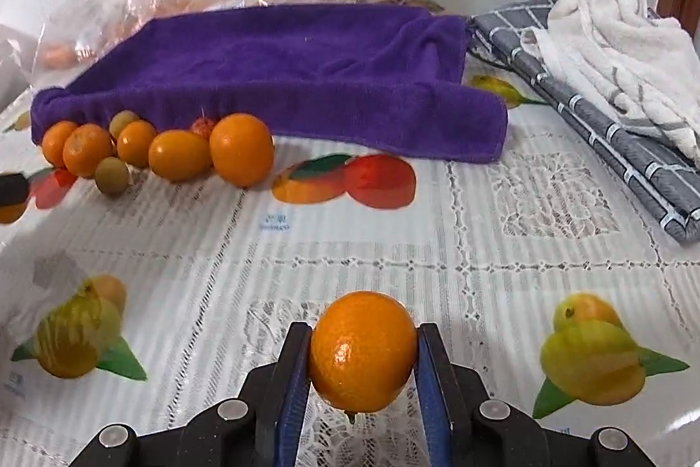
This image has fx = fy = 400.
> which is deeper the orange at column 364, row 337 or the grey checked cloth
The grey checked cloth
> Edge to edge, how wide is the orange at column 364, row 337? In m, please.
0.029 m
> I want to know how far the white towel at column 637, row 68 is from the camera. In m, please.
0.229 m
